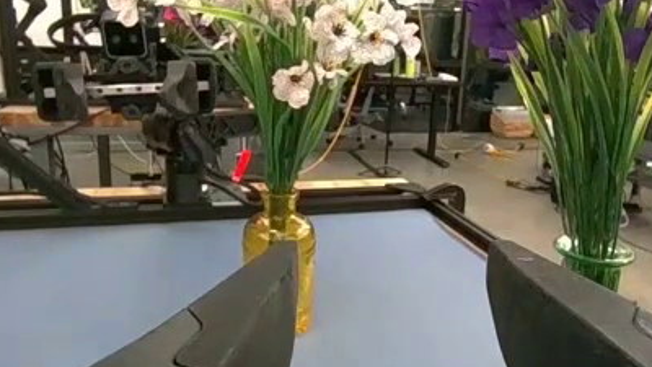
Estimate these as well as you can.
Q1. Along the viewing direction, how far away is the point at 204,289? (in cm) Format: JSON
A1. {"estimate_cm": 53.9}

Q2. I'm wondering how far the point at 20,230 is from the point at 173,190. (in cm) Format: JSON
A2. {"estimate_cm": 19.0}

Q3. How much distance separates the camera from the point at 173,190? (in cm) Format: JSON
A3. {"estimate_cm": 74.2}

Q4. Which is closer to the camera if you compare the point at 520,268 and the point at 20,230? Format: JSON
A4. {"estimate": "point at 520,268"}

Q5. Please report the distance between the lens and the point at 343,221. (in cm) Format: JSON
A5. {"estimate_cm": 75.4}

